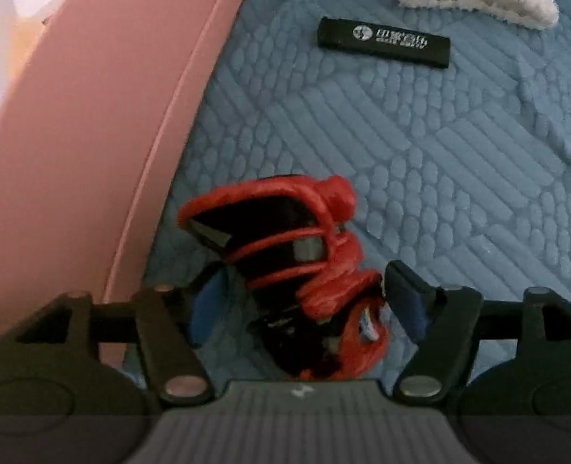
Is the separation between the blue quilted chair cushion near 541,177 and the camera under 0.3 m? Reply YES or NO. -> YES
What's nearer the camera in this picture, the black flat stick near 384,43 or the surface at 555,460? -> The surface at 555,460
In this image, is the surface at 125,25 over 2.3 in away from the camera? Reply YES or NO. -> YES
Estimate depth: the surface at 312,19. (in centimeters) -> 22.3 cm
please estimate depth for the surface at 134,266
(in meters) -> 0.169 m
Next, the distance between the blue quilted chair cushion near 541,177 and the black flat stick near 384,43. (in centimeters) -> 11.3 cm
